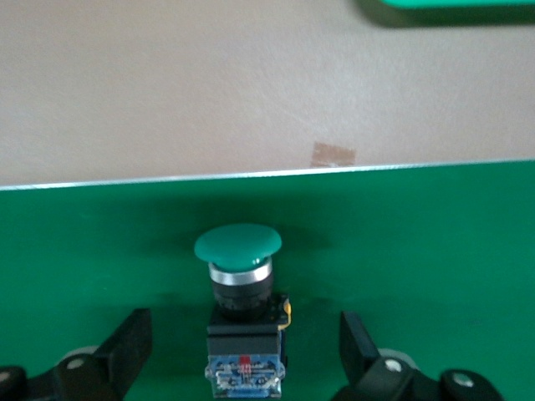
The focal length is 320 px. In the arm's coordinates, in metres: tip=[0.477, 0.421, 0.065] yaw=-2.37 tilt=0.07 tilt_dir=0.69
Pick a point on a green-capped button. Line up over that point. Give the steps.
Green-capped button: pixel (241, 288)
Going straight down, the gripper lands at: (248, 319)
Gap right in the image ≈ 0.000 m
Gap up in the image ≈ 0.025 m
Image right, in the arm's axes = (cos(yaw), sin(yaw)) = (cos(-2.37), sin(-2.37)) = (-0.717, -0.697)
Image up, in the arm's axes = (-sin(yaw), cos(yaw)) = (0.697, -0.717)
Move = gap right × image right + gap up × image up = 0.000 × (-0.717, -0.697) + 0.025 × (0.697, -0.717) = (0.017, -0.018) m
New position = tip + move = (0.477, 0.421) + (0.017, -0.018) = (0.494, 0.403) m
Length of the move = √(0.017² + (-0.018)²) = 0.025 m
Lined up already (within 0.02 m)? 0.025 ≥ 0.02, so no
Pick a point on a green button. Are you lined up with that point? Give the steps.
Green button: pixel (239, 247)
Going straight down, the gripper lands at: (248, 319)
Gap right in the image ≈ -0.001 m
Gap up in the image ≈ 0.042 m
Image right, in the arm's axes = (cos(yaw), sin(yaw)) = (cos(-2.37), sin(-2.37)) = (-0.717, -0.697)
Image up, in the arm's axes = (-sin(yaw), cos(yaw)) = (0.697, -0.717)
Move = gap right × image right + gap up × image up = -0.001 × (-0.717, -0.697) + 0.042 × (0.697, -0.717) = (0.030, -0.029) m
New position = tip + move = (0.477, 0.421) + (0.030, -0.029) = (0.507, 0.392) m
Length of the move = √(0.030² + (-0.029)²) = 0.042 m
Lined up (within 0.02 m)? 0.042 ≥ 0.02, so no
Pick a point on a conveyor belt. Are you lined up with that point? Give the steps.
Conveyor belt: pixel (418, 216)
Going straight down, the gripper lands at: (248, 319)
Gap right in the image ≈ 0.081 m
Gap up in the image ≈ 0.053 m
Image right, in the arm's axes = (cos(yaw), sin(yaw)) = (cos(-2.37), sin(-2.37)) = (-0.717, -0.697)
Image up, in the arm's axes = (-sin(yaw), cos(yaw)) = (0.697, -0.717)
Move = gap right × image right + gap up × image up = 0.081 × (-0.717, -0.697) + 0.053 × (0.697, -0.717) = (-0.021, -0.094) m
New position = tip + move = (0.477, 0.421) + (-0.021, -0.094) = (0.456, 0.327) m
Length of the move = √((-0.021)² + (-0.094)²) = 0.096 m
Lined up (within 0.02 m)? 0.096 ≥ 0.02, so no
